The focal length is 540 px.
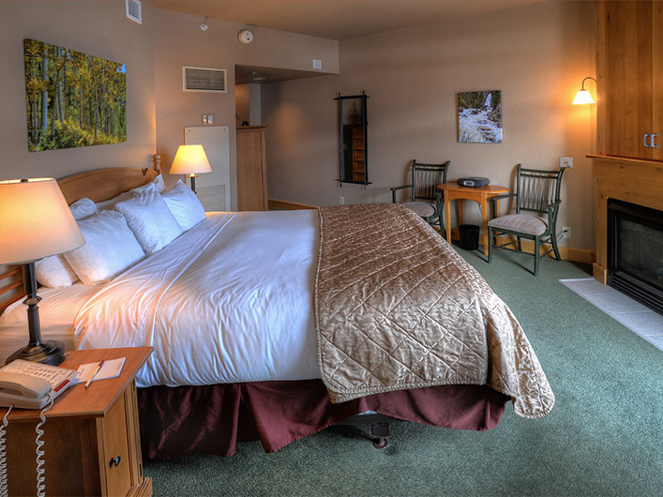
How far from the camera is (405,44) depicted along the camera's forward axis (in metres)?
6.30

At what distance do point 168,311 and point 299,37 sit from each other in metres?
5.33

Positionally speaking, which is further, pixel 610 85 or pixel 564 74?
pixel 564 74

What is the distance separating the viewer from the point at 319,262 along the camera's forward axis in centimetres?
260

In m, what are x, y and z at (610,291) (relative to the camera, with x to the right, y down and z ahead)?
(2.22, 0.34, 4.21)

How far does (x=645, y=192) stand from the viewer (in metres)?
3.71

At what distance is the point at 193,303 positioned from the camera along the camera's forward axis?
2.13 m

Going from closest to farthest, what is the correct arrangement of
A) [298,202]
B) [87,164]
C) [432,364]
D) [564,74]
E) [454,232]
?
[432,364] → [87,164] → [564,74] → [454,232] → [298,202]

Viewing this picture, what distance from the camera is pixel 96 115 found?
11.6 feet

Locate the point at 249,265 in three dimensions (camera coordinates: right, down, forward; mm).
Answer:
(-390, 83, 2588)

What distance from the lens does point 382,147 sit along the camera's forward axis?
6.82 metres

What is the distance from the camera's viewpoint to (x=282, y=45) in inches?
253

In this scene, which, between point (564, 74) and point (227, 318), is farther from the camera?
point (564, 74)

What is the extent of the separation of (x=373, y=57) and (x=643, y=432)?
18.0 feet

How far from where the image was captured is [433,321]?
2035 millimetres

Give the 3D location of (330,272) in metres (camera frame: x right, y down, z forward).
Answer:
(0.00, 0.11, 2.40)

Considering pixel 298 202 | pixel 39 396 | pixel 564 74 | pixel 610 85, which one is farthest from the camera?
pixel 298 202

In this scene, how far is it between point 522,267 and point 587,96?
5.37ft

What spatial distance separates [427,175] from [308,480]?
483 centimetres

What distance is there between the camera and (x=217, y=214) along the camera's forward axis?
14.6ft

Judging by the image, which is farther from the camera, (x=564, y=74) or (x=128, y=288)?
(x=564, y=74)

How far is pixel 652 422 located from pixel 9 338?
2.71 m

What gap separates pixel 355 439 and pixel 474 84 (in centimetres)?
456
